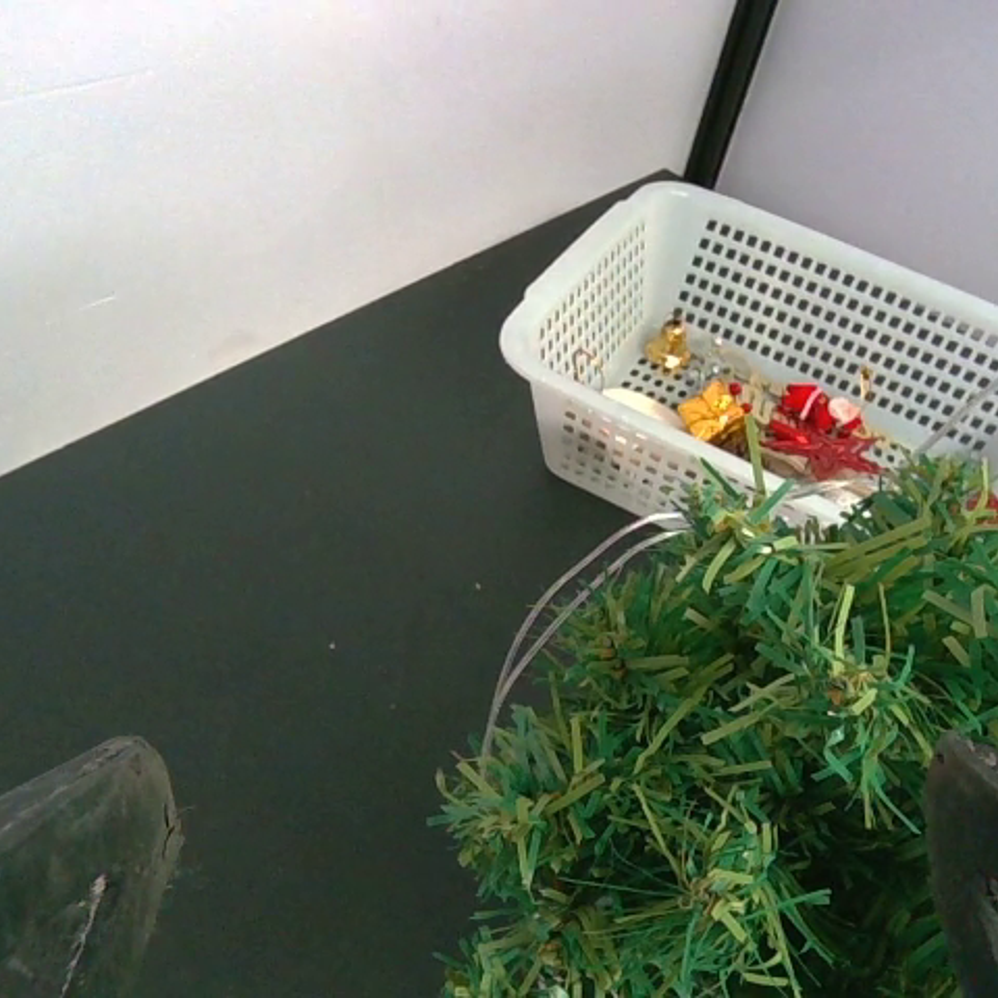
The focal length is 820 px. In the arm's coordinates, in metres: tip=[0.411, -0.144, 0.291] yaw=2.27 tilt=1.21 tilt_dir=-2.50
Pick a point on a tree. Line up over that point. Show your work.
Tree: at (795, 772)
Spot straight below the gripper: (483, 982)
Error right in the image ≈ 0.049 m
Error up in the image ≈ 0.024 m
Image right, in the arm's axes = (cos(yaw), sin(yaw)) = (cos(2.27), sin(2.27)) = (-0.644, 0.765)
Image up, in the arm's axes = (-sin(yaw), cos(yaw)) = (-0.765, -0.644)
Move = error right × image right + error up × image up = 0.049 × (-0.644, 0.765) + 0.024 × (-0.765, -0.644) = (-0.050, 0.022) m
Target = tip + move = (0.411, -0.144) + (-0.050, 0.022) = (0.361, -0.122) m
Distance to move = √((-0.050)² + 0.022²) = 0.055 m
Already lined up (within 0.02 m)? 0.055 ≥ 0.02, so no
